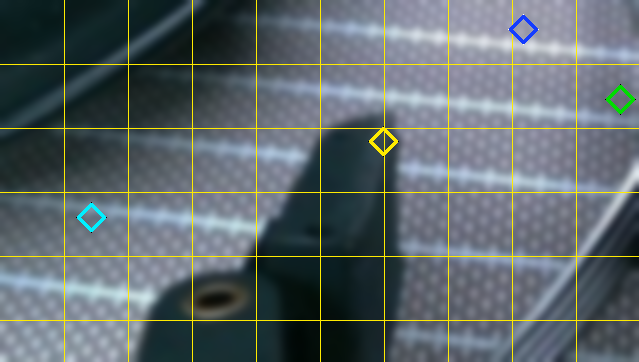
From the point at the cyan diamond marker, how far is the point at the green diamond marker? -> Best guess: 8.5cm.
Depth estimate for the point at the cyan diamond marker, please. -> Roughly 12.5cm from the viewpoint.
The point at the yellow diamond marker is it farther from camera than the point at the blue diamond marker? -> no
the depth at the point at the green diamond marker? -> Close to 11.6cm.
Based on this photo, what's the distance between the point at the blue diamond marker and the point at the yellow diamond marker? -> approx 4.9cm
